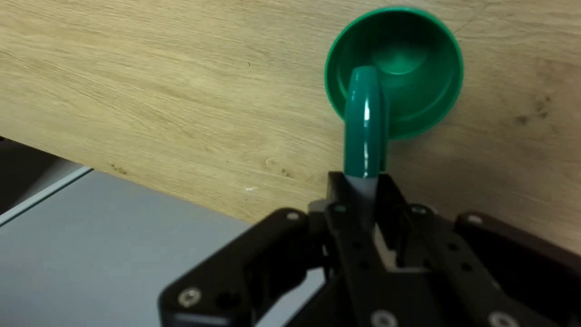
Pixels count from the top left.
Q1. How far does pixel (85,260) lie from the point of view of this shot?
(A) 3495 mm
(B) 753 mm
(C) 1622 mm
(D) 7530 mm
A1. (B) 753 mm

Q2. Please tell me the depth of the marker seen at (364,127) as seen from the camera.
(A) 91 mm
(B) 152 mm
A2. (B) 152 mm

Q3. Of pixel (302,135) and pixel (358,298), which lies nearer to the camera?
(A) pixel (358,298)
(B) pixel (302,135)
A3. (A) pixel (358,298)

